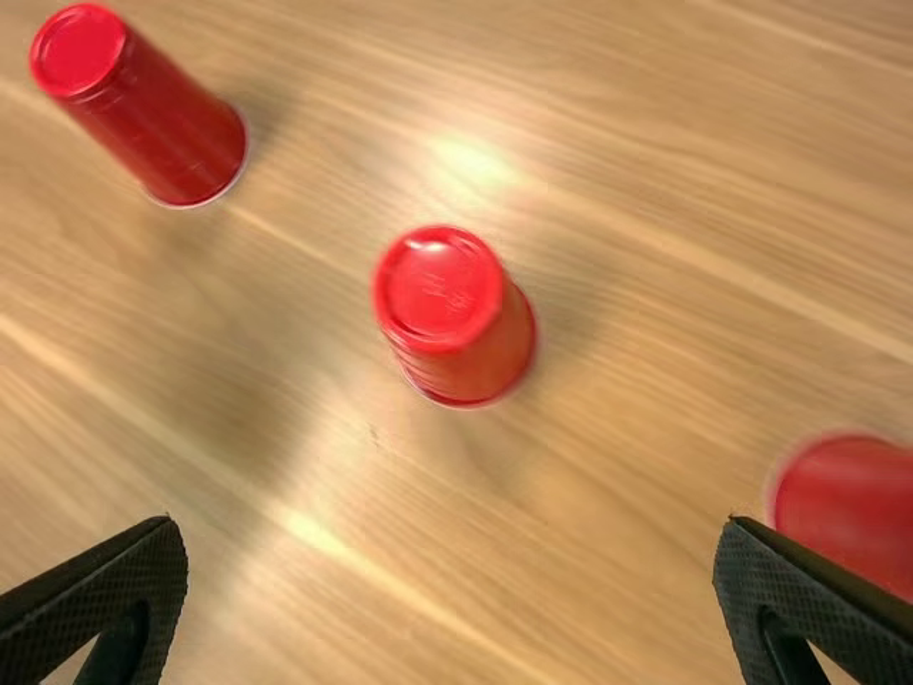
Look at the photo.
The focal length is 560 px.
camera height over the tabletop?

35.6 centimetres.

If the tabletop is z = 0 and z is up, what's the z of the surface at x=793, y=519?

2.0 centimetres.

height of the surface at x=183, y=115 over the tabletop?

5.9 centimetres.

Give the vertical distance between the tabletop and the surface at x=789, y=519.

1.7 centimetres.

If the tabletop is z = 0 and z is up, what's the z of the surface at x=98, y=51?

11.1 centimetres.

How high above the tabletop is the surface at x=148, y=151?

5.8 centimetres.

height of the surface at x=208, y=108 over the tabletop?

4.2 centimetres.

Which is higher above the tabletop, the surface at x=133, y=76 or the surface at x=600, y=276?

The surface at x=133, y=76.

